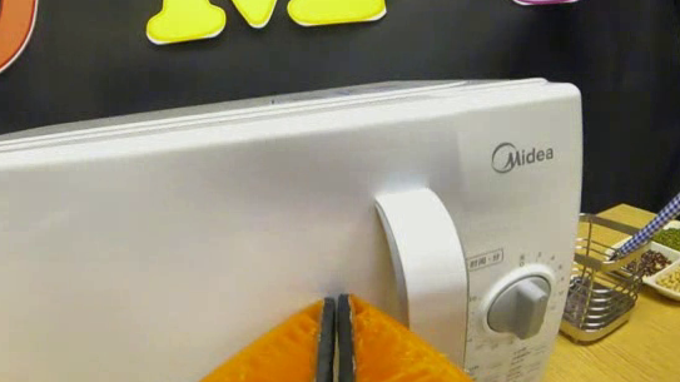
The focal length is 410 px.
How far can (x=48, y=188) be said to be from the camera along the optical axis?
0.12 meters

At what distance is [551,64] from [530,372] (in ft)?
1.85

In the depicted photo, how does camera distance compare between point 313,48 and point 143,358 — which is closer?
point 143,358

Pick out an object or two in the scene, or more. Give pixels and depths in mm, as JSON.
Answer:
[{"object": "control knob", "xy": [521, 304], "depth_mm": 162}, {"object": "microwave oven", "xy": [224, 246], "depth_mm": 137}]

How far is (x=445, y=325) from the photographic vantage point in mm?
139

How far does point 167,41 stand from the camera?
0.47 m

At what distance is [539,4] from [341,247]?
0.63 metres

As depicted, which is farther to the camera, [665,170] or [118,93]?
[665,170]

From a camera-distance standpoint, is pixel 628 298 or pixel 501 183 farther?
pixel 628 298

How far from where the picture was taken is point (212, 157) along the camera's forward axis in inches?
5.01

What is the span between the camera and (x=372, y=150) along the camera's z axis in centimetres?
13.8

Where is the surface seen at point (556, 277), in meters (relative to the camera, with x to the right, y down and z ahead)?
(0.105, 0.052, 0.174)

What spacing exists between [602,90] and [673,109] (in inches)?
9.23

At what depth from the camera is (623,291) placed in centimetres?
26.7

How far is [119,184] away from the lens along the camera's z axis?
12.3 cm

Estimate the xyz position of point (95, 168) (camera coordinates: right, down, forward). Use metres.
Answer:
(-0.084, -0.005, 0.120)

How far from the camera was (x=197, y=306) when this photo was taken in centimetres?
14.2

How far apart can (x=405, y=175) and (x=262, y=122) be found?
0.06 meters
